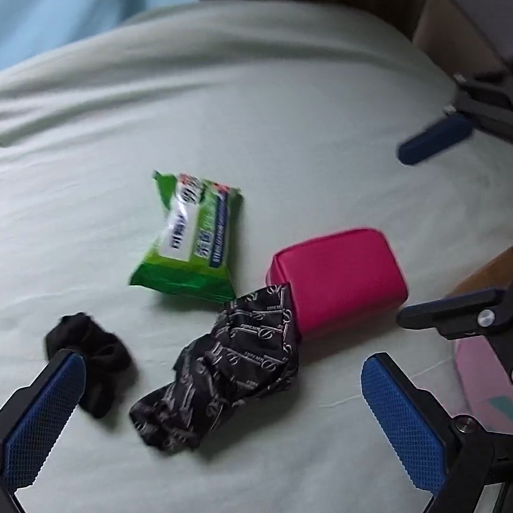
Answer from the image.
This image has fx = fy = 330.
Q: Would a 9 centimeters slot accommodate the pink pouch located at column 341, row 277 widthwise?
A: yes
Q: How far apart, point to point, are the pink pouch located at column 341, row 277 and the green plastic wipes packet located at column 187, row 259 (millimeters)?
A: Roughly 103 millimeters.
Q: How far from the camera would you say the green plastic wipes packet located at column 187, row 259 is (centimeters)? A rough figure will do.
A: It's roughly 22 centimeters from the lens.
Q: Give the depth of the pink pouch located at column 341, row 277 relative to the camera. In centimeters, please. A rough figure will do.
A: 21 centimeters from the camera.
